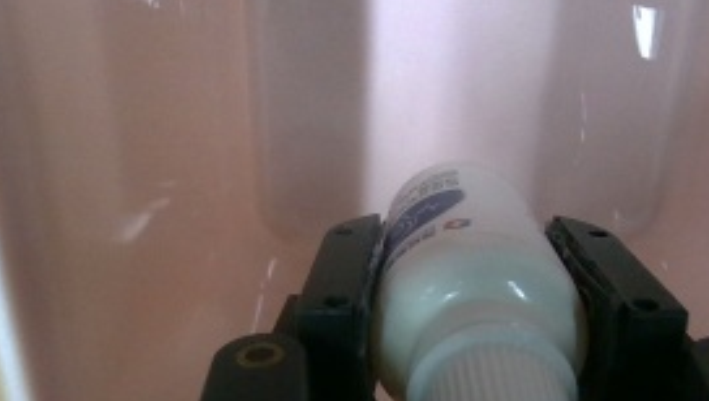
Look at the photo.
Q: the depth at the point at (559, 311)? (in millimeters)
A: 75
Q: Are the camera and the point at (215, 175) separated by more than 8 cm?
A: Yes
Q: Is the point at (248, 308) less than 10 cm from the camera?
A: No
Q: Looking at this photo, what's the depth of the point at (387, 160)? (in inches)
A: 7.6
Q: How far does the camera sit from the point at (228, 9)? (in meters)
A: 0.178
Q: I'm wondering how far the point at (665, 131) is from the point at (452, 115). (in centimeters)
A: 7.4
